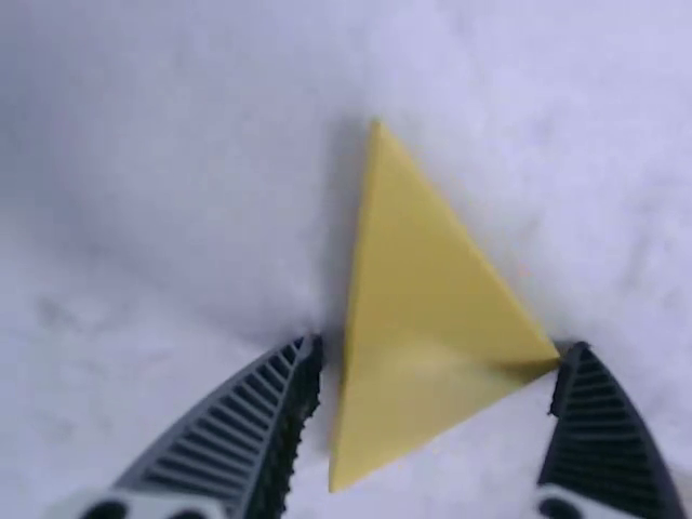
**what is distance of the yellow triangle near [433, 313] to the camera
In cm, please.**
11.1 cm.

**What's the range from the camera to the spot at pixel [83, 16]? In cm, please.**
9.0 cm.

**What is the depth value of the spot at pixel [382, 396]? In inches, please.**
4.8 in.

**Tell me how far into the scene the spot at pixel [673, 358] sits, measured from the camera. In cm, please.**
11.7 cm.

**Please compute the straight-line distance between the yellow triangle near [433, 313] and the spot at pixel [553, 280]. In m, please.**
0.027 m.

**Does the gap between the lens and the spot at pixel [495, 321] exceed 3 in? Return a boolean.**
True

